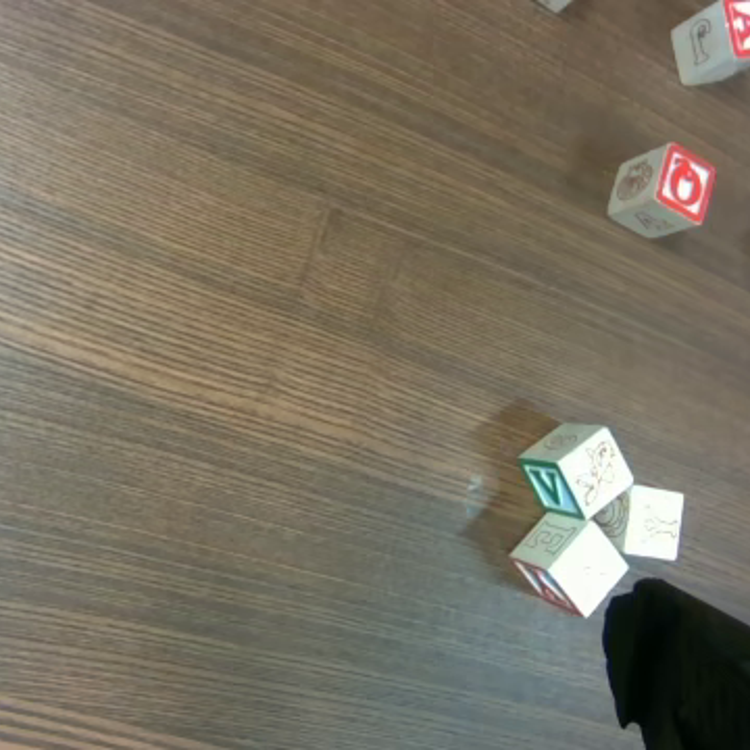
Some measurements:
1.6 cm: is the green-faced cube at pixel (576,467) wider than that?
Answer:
Yes
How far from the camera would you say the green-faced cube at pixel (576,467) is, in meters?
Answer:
0.283
